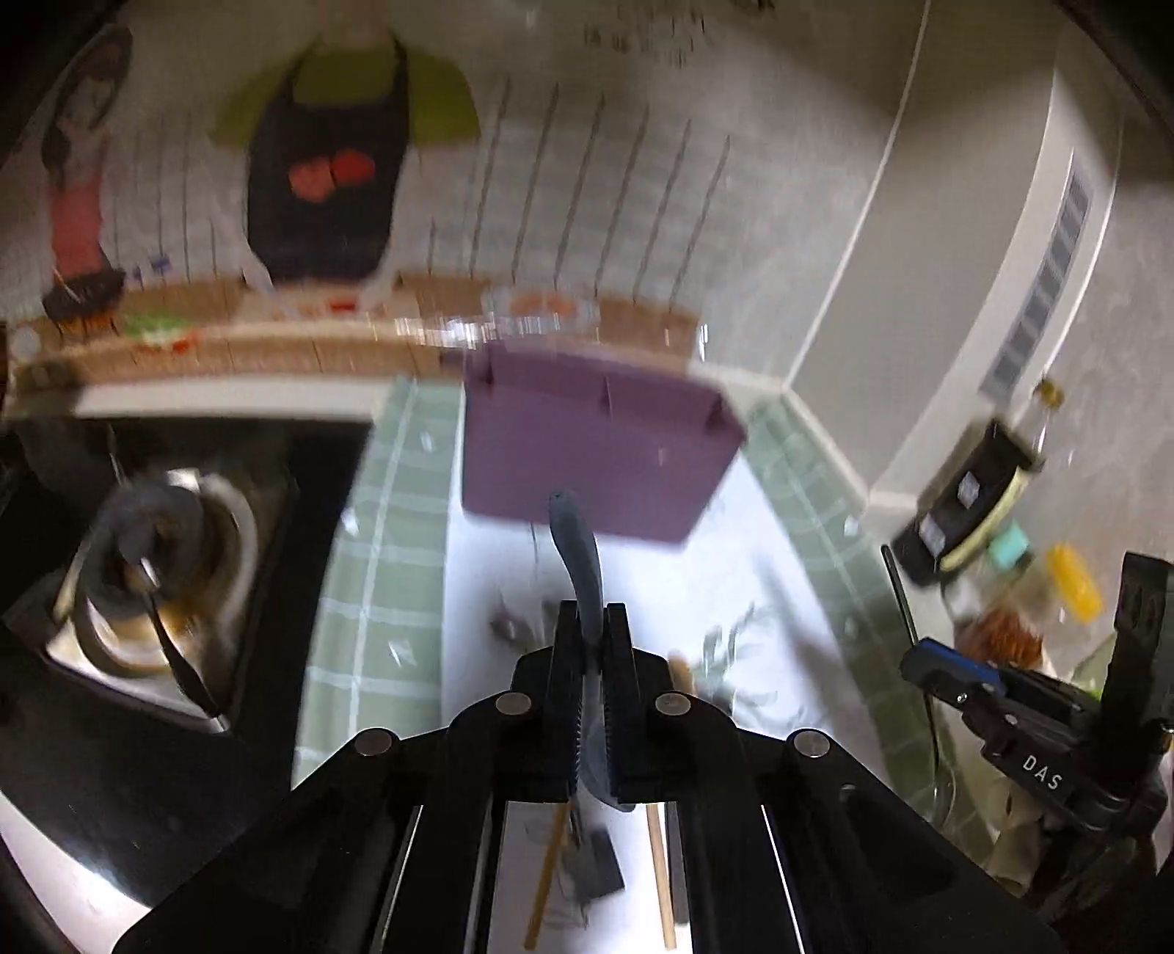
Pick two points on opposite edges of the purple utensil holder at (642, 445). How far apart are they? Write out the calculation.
Physical size ≈ 17.5 cm
Edge pixels: (465, 423), (728, 465)
Size in the image = sqrt((728 - 465)^2 + (465 - 423)^2) = 266 px
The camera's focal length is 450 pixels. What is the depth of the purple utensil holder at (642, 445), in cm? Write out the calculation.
Depth = focal length * physical size / size in the image = 450 * 17.5 / 266 = 29.6 cm
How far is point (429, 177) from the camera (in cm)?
30.4
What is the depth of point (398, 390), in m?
0.406
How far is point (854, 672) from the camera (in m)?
0.298
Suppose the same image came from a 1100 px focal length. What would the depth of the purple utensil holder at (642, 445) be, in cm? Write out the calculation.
Depth = focal length * physical size / size in the image = 1100 * 17.5 / 266 = 72.4 cm
